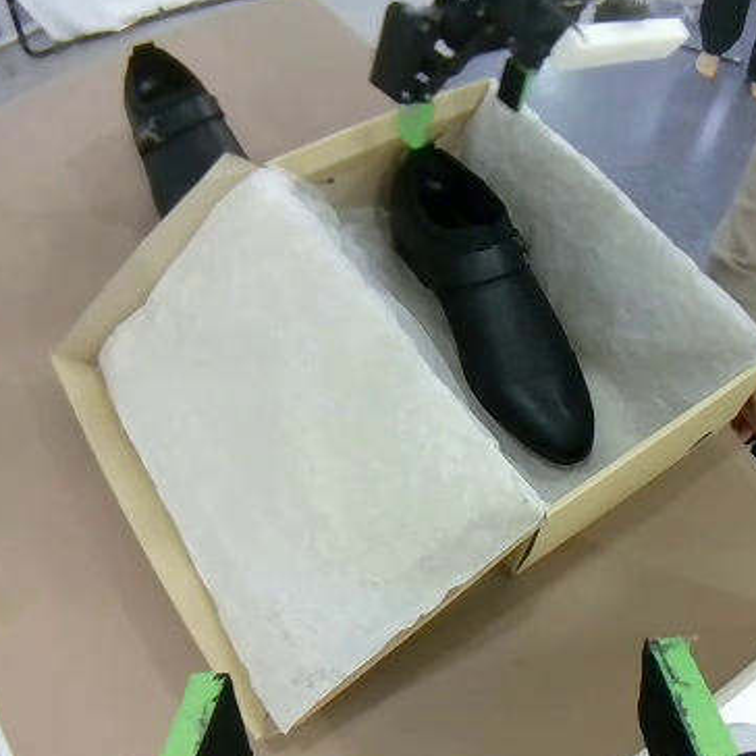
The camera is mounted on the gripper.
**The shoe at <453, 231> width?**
approx. 71mm

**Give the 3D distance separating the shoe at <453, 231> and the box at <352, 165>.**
approx. 111mm

